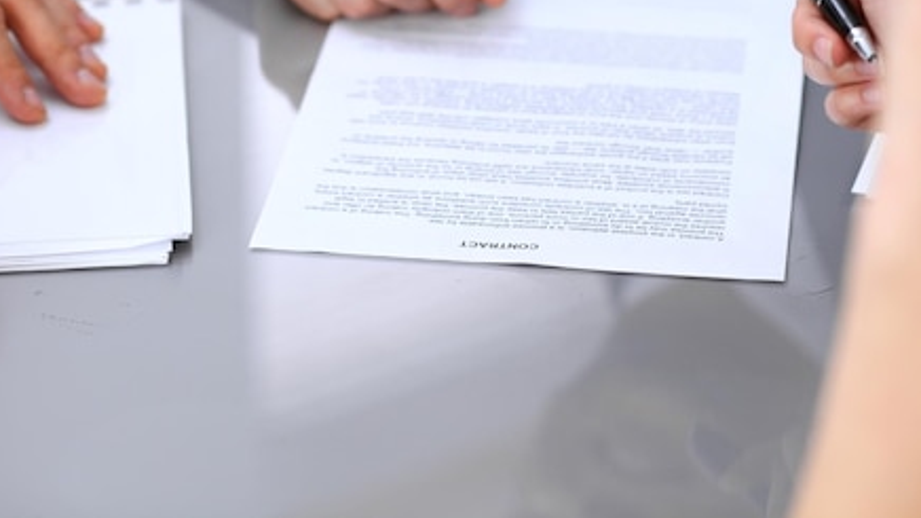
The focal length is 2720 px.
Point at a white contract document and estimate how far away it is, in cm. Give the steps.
Pixel: (560, 121)
Edge pixels: (282, 159), (801, 87)
Size in pixels = √((801 - 282)² + (159 - 87)²) = 524 px
Actual size ≈ 21.3 cm
Depth = focal length · actual size / size in pixels = 2720 · 21.3 / 524 = 110.6 cm
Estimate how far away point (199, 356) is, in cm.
99.9
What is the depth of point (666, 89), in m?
1.122
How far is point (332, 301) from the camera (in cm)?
102.2
